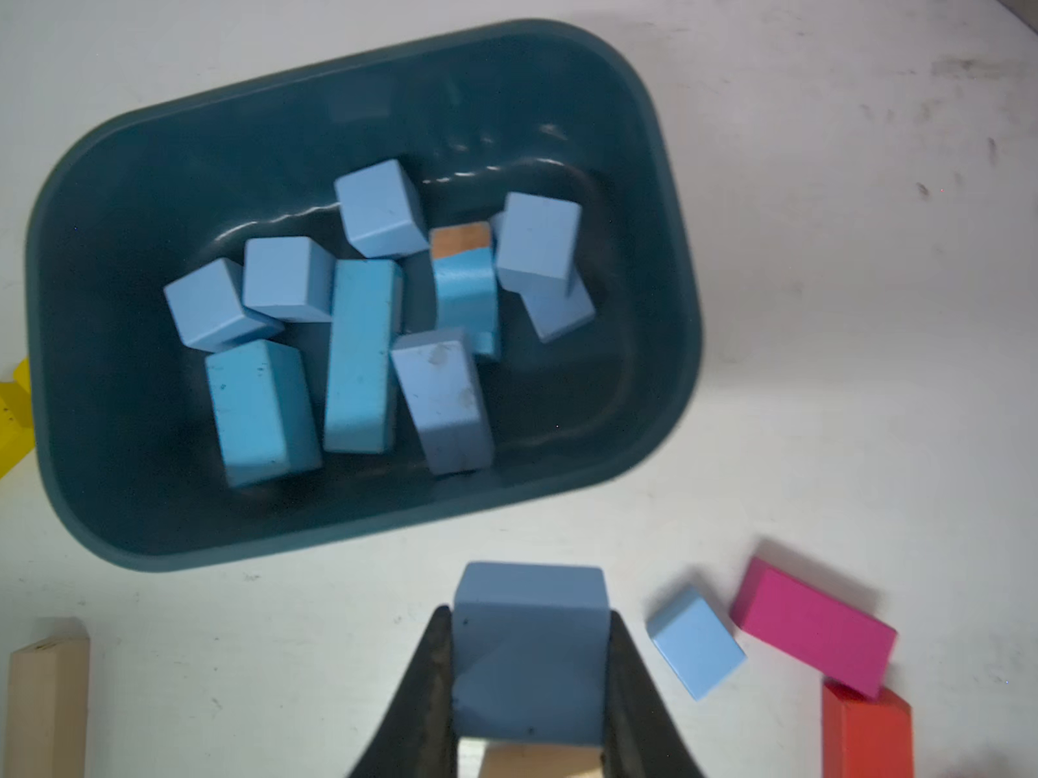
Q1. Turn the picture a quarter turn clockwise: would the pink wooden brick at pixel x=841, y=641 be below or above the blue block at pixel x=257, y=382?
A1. Below.

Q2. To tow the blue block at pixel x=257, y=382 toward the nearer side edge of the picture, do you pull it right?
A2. No.

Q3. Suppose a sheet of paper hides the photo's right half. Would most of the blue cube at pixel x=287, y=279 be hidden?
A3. No.

